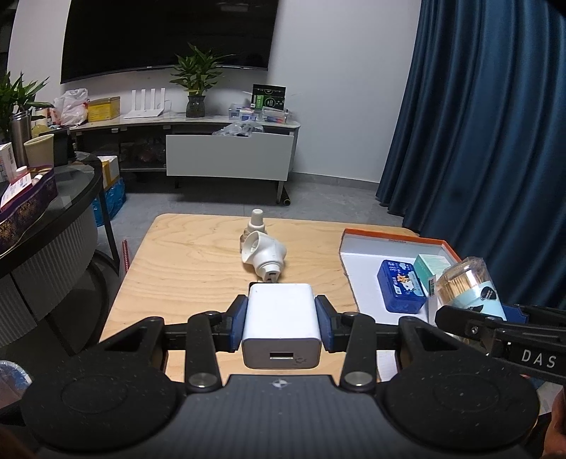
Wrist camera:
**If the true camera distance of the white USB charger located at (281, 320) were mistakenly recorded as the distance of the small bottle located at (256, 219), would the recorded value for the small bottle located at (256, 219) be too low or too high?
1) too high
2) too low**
2

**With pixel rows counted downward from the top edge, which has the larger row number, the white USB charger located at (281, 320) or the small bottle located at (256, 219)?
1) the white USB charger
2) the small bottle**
1

